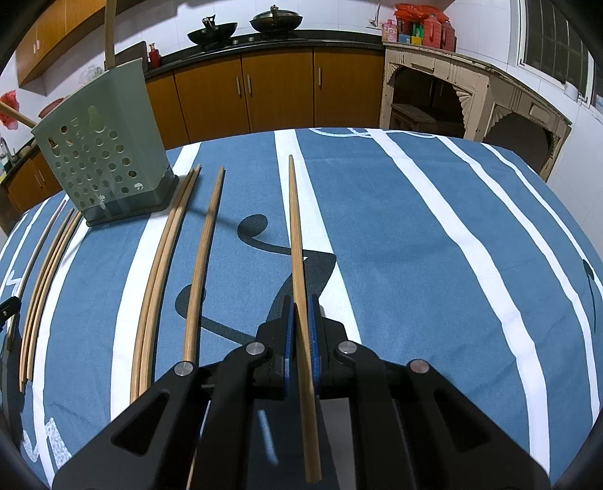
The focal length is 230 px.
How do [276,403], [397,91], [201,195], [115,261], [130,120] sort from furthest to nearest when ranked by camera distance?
[397,91]
[201,195]
[115,261]
[130,120]
[276,403]

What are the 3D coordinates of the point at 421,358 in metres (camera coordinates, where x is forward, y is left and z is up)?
(0.107, -0.067, -0.064)

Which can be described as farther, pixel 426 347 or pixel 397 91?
pixel 397 91

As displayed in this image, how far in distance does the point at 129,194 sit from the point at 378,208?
232 mm

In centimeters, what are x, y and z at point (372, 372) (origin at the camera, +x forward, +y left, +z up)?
(6.3, -2.2, -4.0)

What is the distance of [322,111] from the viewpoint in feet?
3.97

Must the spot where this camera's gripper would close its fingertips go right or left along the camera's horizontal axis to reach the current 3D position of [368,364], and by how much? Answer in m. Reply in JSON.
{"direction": "right", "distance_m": 0.021}

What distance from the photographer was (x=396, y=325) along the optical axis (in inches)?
4.82

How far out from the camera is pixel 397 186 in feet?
0.69

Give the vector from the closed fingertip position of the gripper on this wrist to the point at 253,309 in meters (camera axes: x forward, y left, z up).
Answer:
(0.003, 0.030, -0.002)

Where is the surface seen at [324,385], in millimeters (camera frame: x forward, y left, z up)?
(63, -7, -44)

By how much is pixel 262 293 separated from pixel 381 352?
0.258ft

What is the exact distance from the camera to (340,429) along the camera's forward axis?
86 mm

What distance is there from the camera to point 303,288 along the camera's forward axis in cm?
13.5

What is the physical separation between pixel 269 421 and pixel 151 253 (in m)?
0.15

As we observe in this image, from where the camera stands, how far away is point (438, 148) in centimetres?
28.2

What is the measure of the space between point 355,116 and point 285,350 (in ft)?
4.84

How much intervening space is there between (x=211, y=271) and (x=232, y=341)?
0.173 ft

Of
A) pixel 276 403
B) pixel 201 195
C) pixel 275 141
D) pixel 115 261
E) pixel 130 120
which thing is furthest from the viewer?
pixel 275 141

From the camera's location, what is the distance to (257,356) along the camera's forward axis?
0.07 meters

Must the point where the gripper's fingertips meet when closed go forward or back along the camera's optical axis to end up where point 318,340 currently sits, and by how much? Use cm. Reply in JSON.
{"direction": "back", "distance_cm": 4.8}

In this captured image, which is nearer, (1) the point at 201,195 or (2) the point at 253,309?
(2) the point at 253,309

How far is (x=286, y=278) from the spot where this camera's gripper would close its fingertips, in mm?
25

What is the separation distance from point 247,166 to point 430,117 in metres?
1.10

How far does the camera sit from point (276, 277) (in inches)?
5.77

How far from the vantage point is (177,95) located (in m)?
0.97
